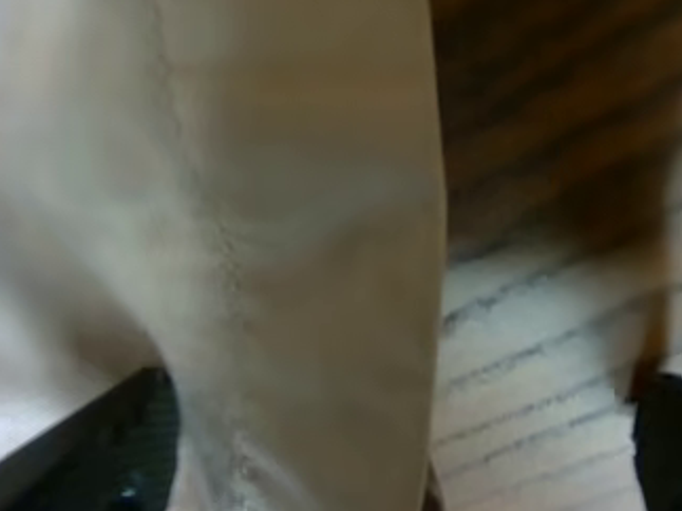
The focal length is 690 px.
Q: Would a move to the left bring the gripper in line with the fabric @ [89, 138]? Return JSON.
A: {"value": true}
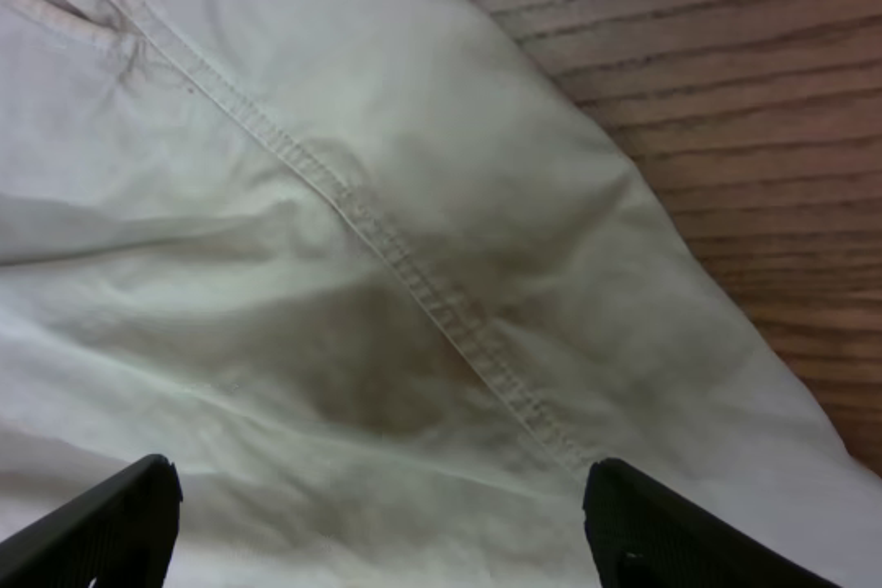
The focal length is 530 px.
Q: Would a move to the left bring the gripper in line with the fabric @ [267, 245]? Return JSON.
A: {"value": true}
